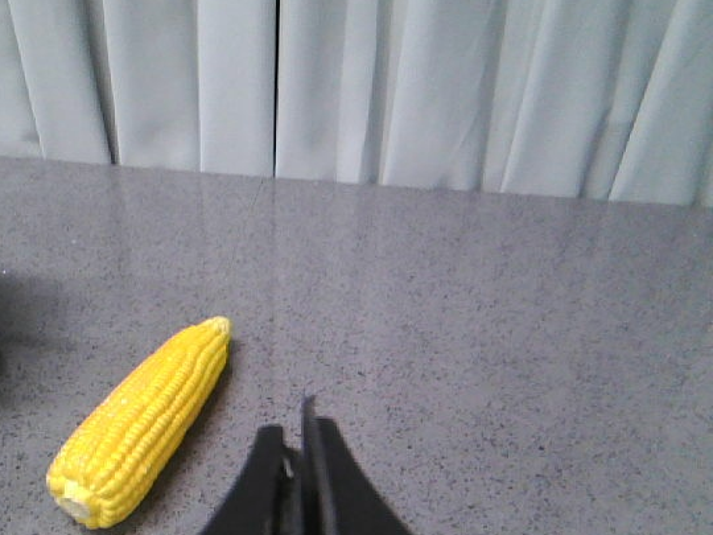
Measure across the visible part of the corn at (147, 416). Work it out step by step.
Real size ≈ 4.8 cm
Opposite edges: (114, 391), (180, 441)
Apparent size = sqrt((180 - 114)^2 + (441 - 391)^2) = 83 px
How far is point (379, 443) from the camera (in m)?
0.414
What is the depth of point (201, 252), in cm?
61.8
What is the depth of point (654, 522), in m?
0.368
